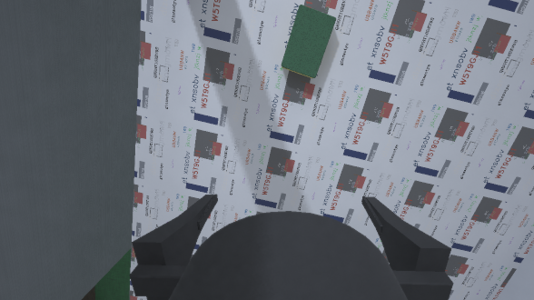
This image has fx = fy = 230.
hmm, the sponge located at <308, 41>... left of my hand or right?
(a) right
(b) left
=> (a)
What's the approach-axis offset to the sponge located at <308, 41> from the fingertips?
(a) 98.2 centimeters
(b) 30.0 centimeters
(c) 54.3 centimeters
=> (b)
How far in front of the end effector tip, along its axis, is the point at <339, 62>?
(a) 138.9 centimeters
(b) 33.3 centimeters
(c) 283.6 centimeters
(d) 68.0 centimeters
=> (b)
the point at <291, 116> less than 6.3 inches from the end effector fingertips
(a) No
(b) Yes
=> (a)
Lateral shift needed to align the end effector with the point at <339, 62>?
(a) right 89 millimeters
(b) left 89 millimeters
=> (a)
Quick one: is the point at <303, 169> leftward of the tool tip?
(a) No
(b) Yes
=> (a)
